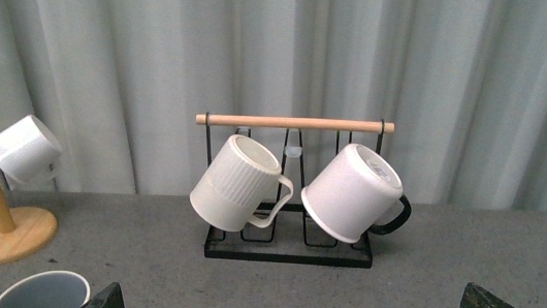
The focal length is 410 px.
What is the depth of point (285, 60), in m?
0.582
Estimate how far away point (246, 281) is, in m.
0.519
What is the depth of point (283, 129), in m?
0.562
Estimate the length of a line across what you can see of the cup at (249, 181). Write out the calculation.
True span ≈ 11.8 cm
Opposite edges: (215, 226), (271, 152)
Span in the image = sqrt((271 - 215)^2 + (226 - 152)^2) = 93 px
